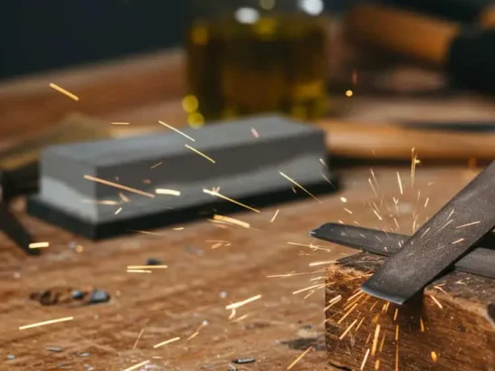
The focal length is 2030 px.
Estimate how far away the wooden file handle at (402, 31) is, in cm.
189.4
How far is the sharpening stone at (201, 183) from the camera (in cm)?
125.6
